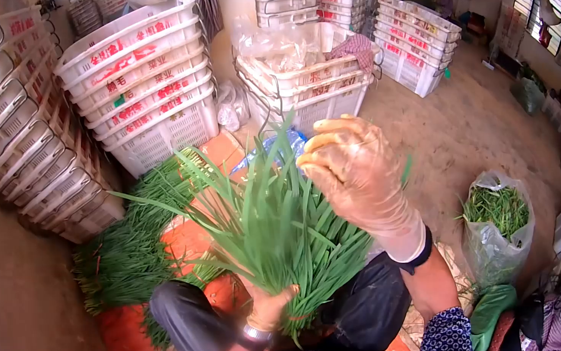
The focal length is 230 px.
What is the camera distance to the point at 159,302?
439mm

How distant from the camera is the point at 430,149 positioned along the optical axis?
1.29 meters

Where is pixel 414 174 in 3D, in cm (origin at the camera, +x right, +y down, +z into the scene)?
(76.8, 0.2, 118.9)

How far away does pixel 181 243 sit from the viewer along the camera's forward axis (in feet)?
3.14

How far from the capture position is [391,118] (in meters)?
1.43

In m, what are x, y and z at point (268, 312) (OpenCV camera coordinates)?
(-0.021, 0.257, 0.386)

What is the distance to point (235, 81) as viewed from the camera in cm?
127.1

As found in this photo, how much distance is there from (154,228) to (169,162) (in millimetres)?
357

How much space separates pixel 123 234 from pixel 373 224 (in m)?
1.09

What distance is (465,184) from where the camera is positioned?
119.7cm

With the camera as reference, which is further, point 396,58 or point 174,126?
point 396,58

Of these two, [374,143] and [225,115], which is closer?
[374,143]

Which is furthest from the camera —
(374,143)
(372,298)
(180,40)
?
(180,40)

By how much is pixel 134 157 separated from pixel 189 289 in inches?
31.14

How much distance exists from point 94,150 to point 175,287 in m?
0.75

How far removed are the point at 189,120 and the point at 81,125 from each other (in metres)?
0.56

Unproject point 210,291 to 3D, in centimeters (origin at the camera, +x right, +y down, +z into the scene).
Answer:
(-28.1, 48.2, 84.8)

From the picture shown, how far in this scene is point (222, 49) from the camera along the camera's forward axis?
1.18m

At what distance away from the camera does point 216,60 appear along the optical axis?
1.23 m

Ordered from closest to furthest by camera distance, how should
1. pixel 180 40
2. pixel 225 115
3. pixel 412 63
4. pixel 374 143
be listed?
pixel 374 143 < pixel 180 40 < pixel 225 115 < pixel 412 63

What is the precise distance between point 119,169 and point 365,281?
115.7 centimetres

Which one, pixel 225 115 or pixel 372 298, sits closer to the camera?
pixel 372 298

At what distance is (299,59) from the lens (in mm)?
796
